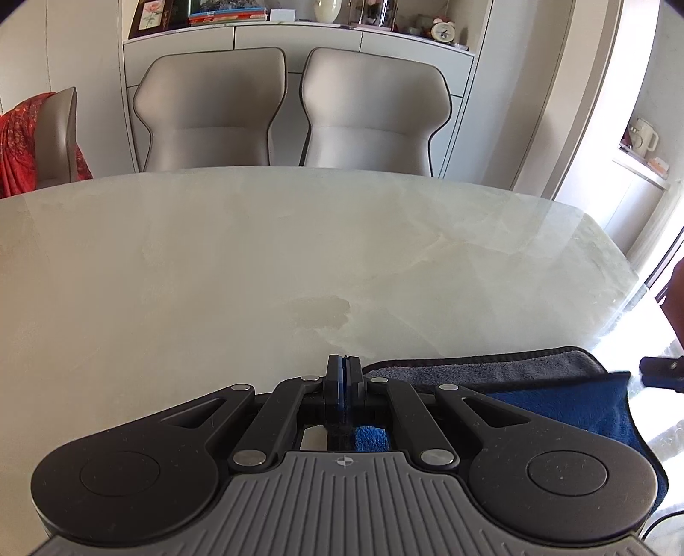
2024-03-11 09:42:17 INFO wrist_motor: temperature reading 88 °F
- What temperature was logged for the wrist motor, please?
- 88 °F
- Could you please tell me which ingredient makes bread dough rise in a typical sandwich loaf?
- Yeast
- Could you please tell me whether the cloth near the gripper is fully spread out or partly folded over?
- Partly folded over
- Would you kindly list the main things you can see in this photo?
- There is a black gripper, a cloth on a table, several chairs, a red fabric over one chair, and cabinets with items on top.
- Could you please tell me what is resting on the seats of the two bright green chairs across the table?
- The two chairs across the table are grey rather than bright green, and their seats are hidden behind the table.
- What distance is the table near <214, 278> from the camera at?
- Close to 26.8 centimeters.
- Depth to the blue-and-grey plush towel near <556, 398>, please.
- 21.6 centimeters.
